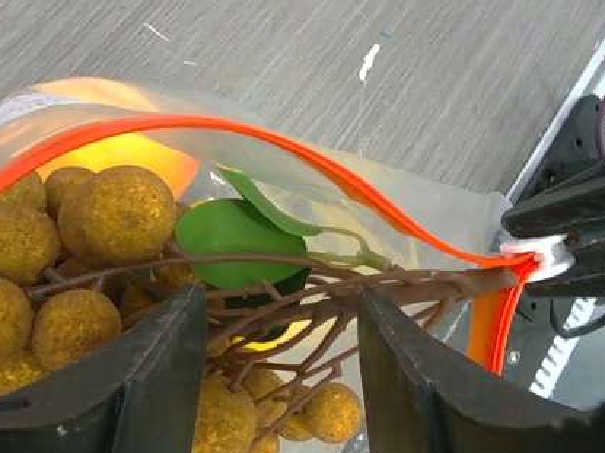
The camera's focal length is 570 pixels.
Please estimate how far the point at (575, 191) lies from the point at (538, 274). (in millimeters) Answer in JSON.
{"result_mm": 21}
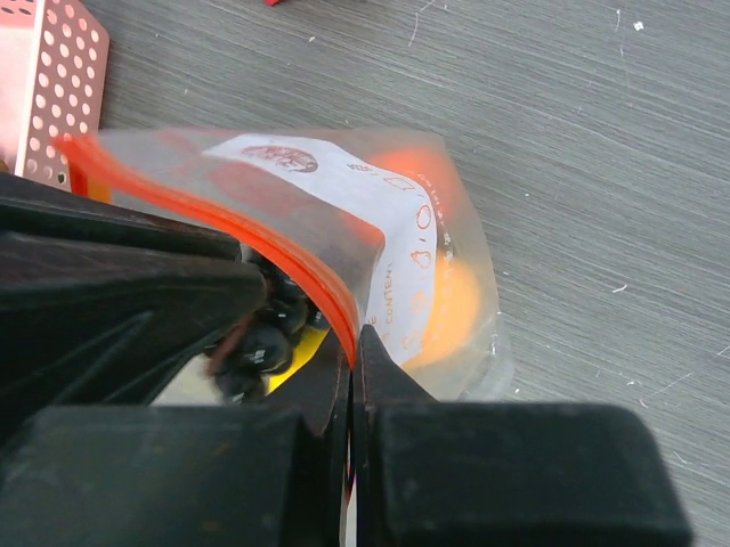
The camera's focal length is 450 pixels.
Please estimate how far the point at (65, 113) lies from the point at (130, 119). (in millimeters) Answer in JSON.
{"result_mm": 54}
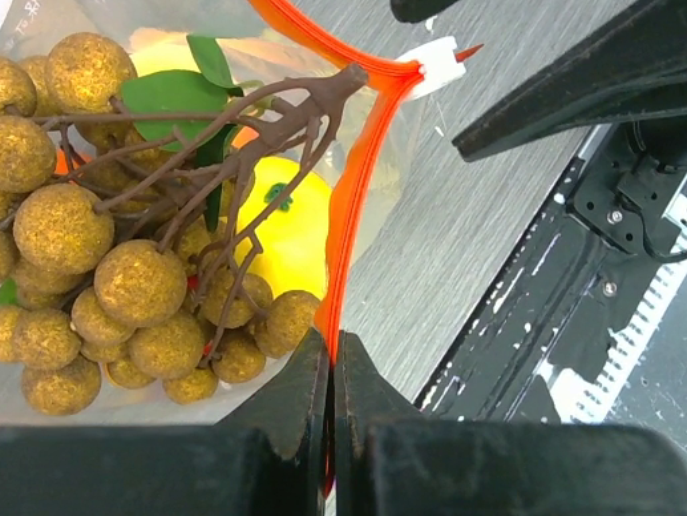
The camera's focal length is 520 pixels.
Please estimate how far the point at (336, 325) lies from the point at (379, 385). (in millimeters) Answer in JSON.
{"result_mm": 28}
